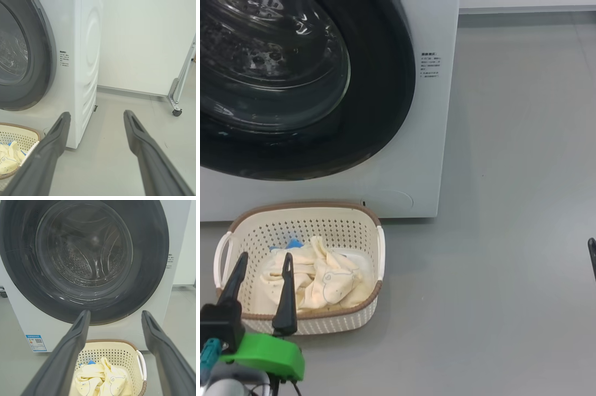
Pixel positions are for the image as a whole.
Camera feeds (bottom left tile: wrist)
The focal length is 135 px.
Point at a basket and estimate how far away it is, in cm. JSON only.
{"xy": [118, 345], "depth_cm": 54.0}
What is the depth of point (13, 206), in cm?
32.3
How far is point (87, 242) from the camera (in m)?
0.43
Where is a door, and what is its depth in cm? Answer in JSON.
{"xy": [150, 254], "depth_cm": 37.7}
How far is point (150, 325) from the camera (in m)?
0.09
